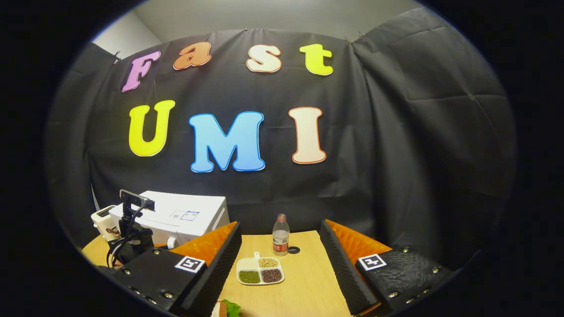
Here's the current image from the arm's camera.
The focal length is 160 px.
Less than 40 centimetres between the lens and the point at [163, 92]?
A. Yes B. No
B.
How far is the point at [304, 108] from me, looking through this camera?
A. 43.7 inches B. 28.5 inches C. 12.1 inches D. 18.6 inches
B.
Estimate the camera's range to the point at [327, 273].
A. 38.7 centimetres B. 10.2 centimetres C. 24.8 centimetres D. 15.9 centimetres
A.
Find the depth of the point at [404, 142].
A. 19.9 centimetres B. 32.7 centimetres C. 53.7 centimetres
C.
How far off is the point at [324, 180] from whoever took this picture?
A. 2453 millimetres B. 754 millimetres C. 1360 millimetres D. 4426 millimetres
B.
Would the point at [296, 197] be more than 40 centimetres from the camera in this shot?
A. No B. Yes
B.
